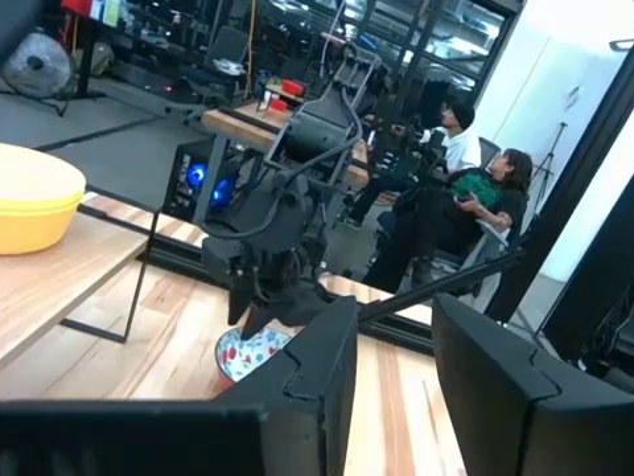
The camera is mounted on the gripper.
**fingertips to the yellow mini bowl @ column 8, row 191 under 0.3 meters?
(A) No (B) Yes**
(A) No

